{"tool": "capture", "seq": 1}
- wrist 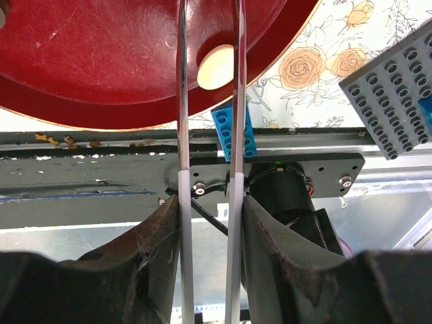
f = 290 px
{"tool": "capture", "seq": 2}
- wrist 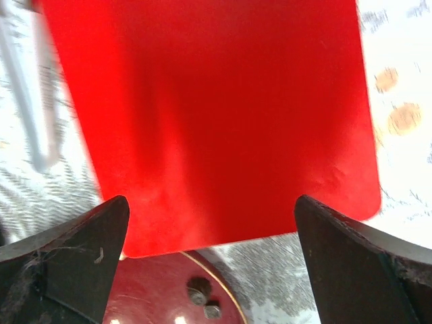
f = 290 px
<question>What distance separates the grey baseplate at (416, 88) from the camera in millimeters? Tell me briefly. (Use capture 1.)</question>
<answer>Around 262 mm.</answer>
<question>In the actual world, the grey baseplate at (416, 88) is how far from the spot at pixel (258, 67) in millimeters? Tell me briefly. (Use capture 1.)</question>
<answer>Estimated: 155 mm.</answer>
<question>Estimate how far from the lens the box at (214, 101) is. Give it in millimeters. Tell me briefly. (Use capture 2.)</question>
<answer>Estimated at 195 mm.</answer>
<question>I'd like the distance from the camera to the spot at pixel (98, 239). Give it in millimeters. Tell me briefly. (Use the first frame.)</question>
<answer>Its depth is about 402 mm.</answer>
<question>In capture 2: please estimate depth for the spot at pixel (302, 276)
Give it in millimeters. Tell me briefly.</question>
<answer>Maybe 306 mm.</answer>
